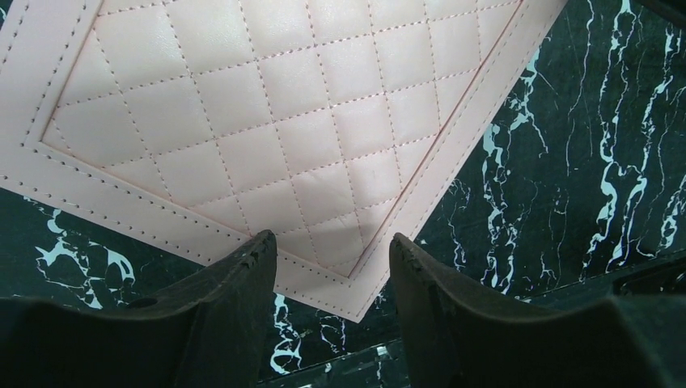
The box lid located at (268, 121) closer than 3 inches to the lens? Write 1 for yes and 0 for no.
0
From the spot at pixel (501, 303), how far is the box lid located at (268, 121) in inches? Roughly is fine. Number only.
4
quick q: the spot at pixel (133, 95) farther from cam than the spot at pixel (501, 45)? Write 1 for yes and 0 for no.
0
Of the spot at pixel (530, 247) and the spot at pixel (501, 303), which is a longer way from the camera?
spot at pixel (530, 247)
